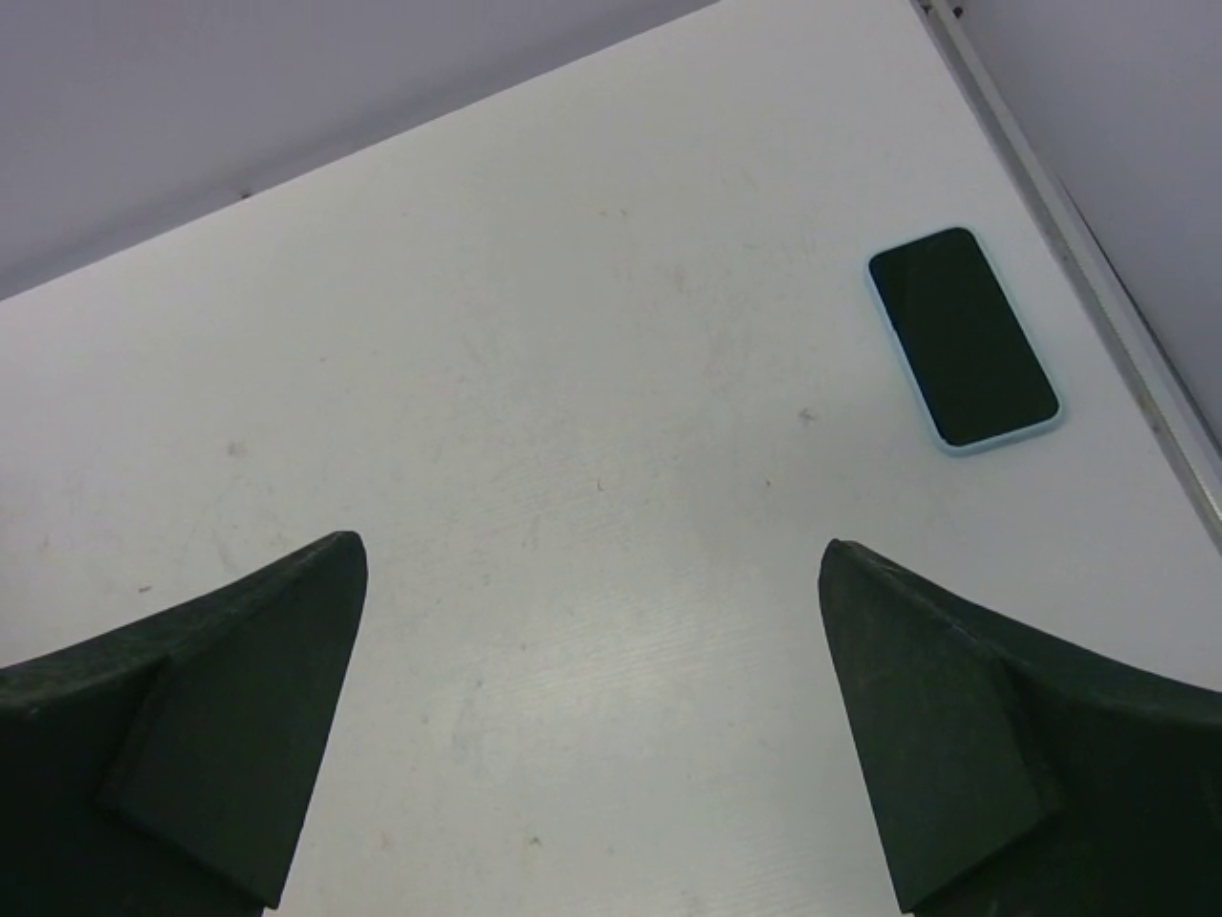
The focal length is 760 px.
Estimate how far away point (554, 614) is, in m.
0.492
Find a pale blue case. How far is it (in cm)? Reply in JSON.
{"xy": [1054, 421], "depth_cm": 44.4}
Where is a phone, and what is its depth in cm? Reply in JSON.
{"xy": [986, 392], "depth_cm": 45.4}
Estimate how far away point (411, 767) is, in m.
0.485
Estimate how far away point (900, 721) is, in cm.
10.9
